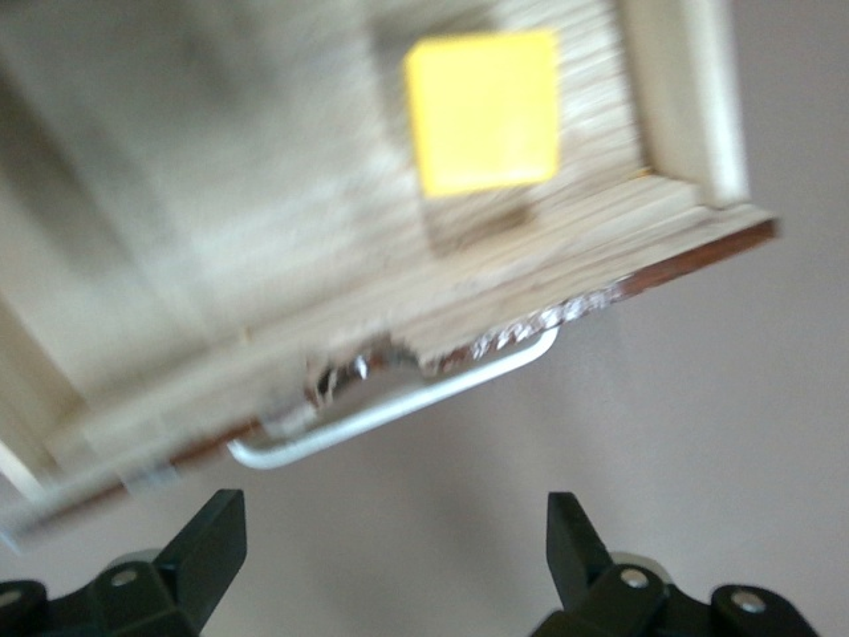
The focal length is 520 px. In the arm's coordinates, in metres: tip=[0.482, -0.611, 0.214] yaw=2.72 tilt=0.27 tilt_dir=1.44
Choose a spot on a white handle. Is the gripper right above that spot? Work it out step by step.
White handle: pixel (398, 404)
Spot straight below the gripper: (392, 390)
Offset right in the picture ≈ 0.003 m
Offset up in the picture ≈ -0.006 m
Picture right, in the arm's axes = (cos(yaw), sin(yaw)) = (cos(2.72), sin(2.72)) = (-0.912, 0.409)
Picture up, in the arm's axes = (-sin(yaw), cos(yaw)) = (-0.409, -0.912)
Move = offset right × picture right + offset up × picture up = 0.003 × (-0.912, 0.409) + (-0.006) × (-0.409, -0.912) = (0.000, 0.007) m
New position = tip + move = (0.482, -0.611) + (0.000, 0.007) = (0.482, -0.604) m
Length of the move = √(0.000² + 0.007²) = 0.007 m
Lined up (within 0.02 m)? 0.007 < 0.02, so yes
